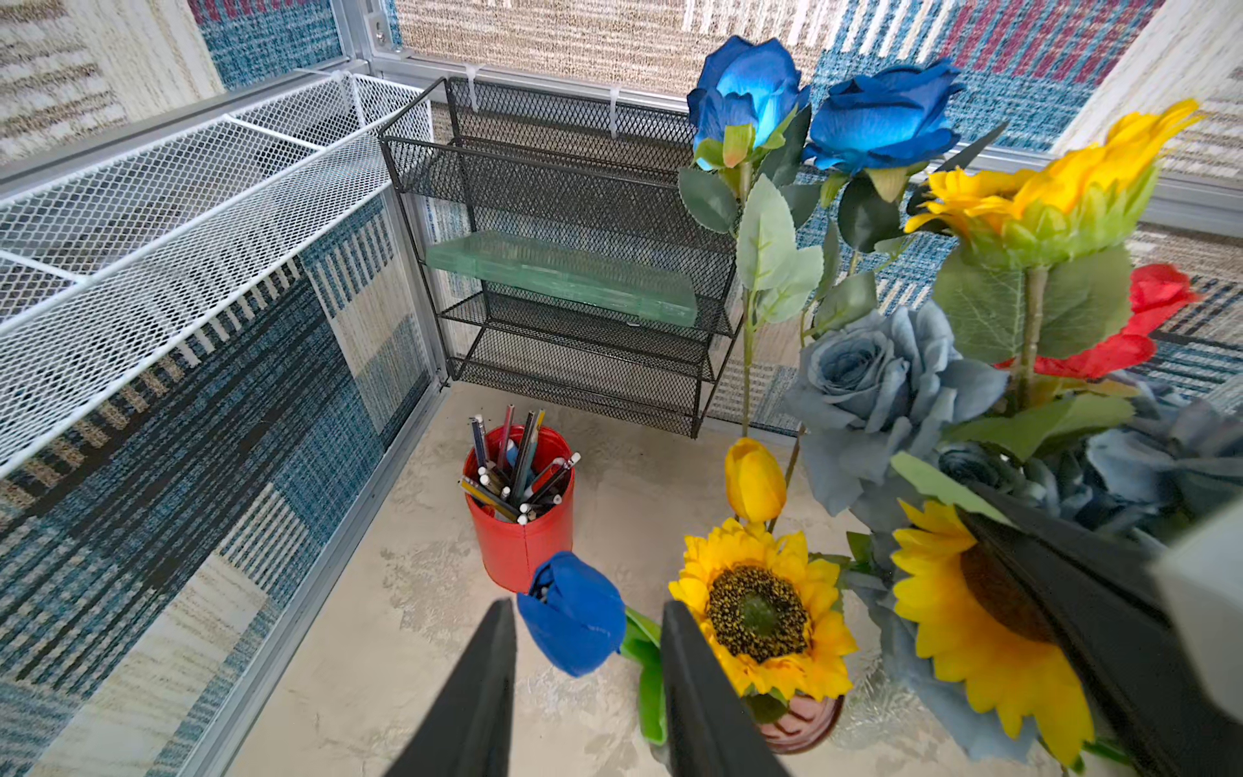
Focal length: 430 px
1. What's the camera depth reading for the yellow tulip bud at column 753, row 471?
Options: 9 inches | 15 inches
9 inches
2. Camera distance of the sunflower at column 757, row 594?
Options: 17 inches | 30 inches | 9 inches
9 inches
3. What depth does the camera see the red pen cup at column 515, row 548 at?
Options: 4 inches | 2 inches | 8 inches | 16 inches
16 inches
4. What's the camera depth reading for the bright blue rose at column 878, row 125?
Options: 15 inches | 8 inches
8 inches
